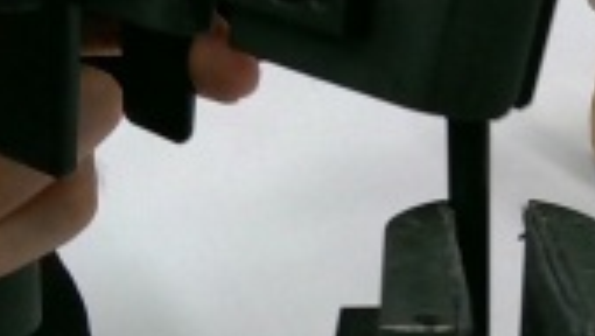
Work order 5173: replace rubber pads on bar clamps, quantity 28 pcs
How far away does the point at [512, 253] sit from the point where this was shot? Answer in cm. 32.3cm.
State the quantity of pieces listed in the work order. The work order lists a quantity of 28 pcs.
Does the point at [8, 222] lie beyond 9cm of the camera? Yes.
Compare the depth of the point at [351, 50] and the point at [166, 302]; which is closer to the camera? The point at [351, 50].
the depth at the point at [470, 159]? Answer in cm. 8.8cm.
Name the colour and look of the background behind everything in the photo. Plain, whitish and mostly empty
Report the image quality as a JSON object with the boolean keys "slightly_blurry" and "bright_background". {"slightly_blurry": true, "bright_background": true}
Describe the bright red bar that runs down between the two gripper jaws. The bar is black, not red.
